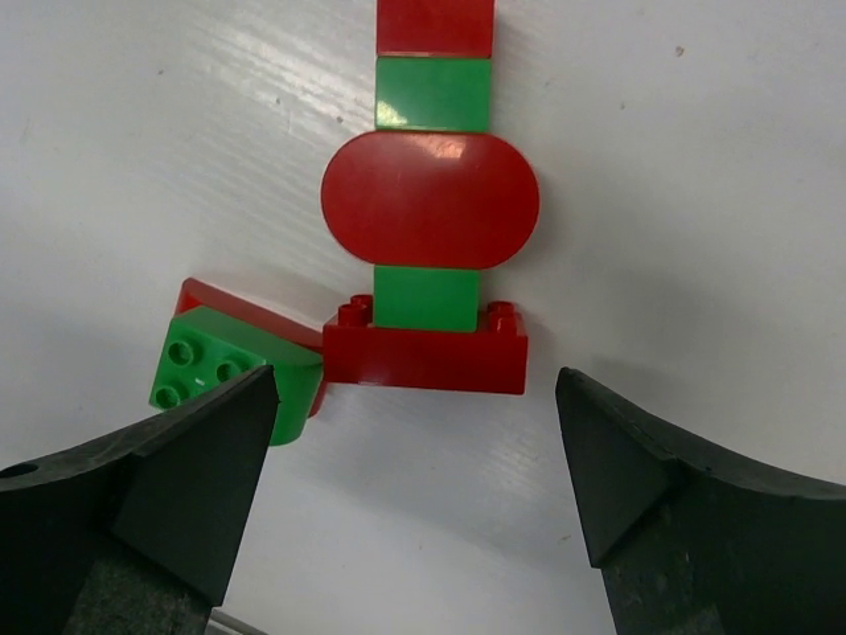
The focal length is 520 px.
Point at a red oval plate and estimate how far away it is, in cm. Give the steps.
Pixel: (413, 199)
Opposite edges: (321, 195), (538, 204)
Apparent size = sqrt((538 - 321)**2 + (204 - 195)**2) = 217 px
Physical size ~ 6.2 cm
Distance from the camera = focal length * physical size / apparent size = 520 * 6.2 / 217 = 14.9 cm
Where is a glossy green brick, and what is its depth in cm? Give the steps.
Pixel: (413, 298)
Opposite edges: (374, 296), (477, 301)
Apparent size = sqrt((477 - 374)**2 + (301 - 296)**2) = 103 px
Physical size ~ 3.1 cm
Distance from the camera = focal length * physical size / apparent size = 520 * 3.1 / 103 = 15.7 cm
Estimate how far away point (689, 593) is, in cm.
7.2
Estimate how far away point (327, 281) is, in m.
0.188
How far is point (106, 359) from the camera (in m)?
0.204
